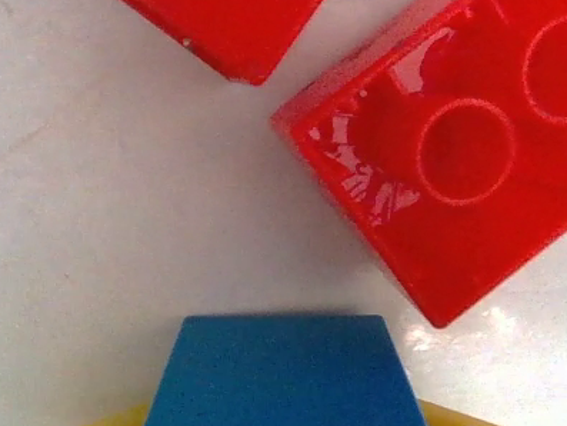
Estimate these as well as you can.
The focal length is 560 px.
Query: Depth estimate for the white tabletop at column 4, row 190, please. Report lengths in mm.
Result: 80 millimetres
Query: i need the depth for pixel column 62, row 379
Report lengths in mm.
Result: 88 millimetres
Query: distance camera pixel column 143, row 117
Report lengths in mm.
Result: 80 millimetres
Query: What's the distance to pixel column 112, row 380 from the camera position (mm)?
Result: 89 millimetres
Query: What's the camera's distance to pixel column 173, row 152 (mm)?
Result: 82 millimetres
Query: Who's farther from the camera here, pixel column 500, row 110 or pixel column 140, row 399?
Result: Pixel column 140, row 399
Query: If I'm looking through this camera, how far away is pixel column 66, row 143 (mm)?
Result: 79 millimetres
